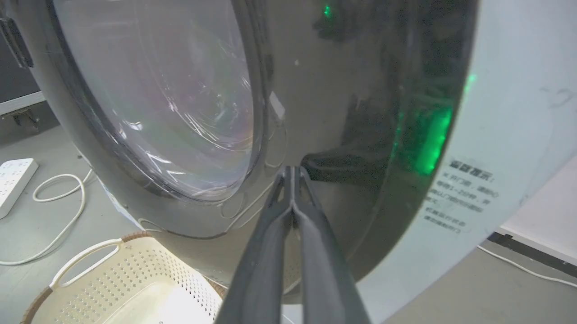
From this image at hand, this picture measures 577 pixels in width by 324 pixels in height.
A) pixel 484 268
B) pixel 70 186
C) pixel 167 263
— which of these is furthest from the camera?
pixel 70 186

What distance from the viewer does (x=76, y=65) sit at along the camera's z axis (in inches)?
10.32

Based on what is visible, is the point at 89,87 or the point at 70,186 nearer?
the point at 89,87

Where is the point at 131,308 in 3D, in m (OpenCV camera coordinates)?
(-0.322, 0.309, 0.440)

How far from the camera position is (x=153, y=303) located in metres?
0.45

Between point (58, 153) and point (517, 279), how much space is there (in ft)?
5.14

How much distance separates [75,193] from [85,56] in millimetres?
615

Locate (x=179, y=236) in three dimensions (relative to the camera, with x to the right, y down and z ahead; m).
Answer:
(-0.125, 0.089, 0.255)

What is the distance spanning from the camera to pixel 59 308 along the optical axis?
0.33 m

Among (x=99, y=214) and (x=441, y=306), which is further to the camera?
(x=99, y=214)

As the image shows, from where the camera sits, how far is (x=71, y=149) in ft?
2.65

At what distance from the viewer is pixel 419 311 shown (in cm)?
50.9

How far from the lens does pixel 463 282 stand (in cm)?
57.1

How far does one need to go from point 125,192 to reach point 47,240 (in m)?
0.49

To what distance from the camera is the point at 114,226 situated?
583mm

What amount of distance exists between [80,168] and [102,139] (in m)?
0.65

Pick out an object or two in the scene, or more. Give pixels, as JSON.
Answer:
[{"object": "bulging glass window", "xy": [157, 89]}, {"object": "washing machine door", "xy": [315, 89]}, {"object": "white washing machine", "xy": [496, 112]}]

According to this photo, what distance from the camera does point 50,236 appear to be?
0.54 m
